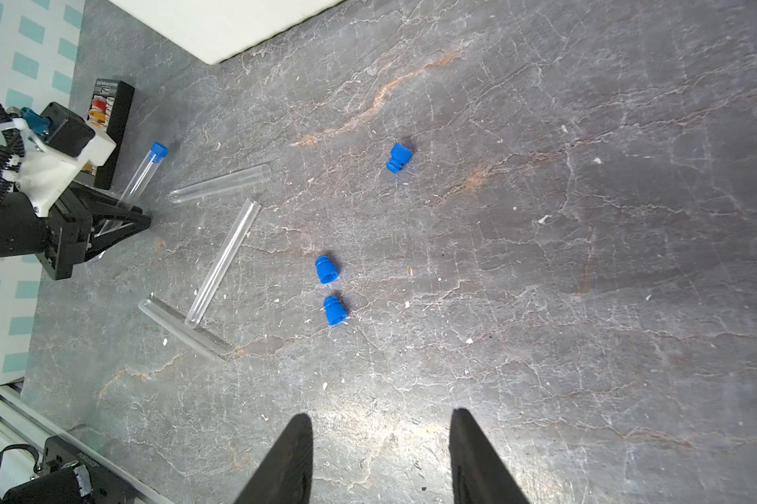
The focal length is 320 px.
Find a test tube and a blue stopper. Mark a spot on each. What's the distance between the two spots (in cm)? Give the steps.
Test tube: at (250, 207), depth ≈ 32.8 cm
Blue stopper: at (335, 311), depth ≈ 26.8 cm
Difference across the image ≈ 13.2 cm
Depth difference = 32.8 - 26.8 = 6.0 cm
Straight-line distance = sqrt(difference across the image^2 + depth difference^2) = sqrt(13.2^2 + 6.0^2) = 14.5 cm
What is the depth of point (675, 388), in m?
0.182
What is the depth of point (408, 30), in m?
0.277
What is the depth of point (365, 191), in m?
0.279
